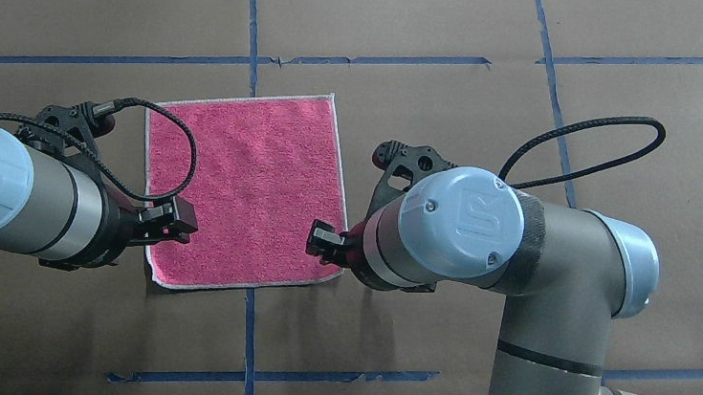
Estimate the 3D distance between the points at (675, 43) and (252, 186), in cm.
61.1
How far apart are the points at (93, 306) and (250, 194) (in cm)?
22.7
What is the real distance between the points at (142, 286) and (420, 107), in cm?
41.9
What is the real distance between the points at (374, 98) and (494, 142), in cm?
16.3
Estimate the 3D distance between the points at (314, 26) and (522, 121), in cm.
30.3
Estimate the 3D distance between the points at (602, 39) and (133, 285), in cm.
69.8
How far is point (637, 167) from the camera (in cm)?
85.0
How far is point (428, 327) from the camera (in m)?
0.78
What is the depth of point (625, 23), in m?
0.93
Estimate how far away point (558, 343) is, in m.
0.48
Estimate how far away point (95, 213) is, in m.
0.52
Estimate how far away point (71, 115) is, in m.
0.58
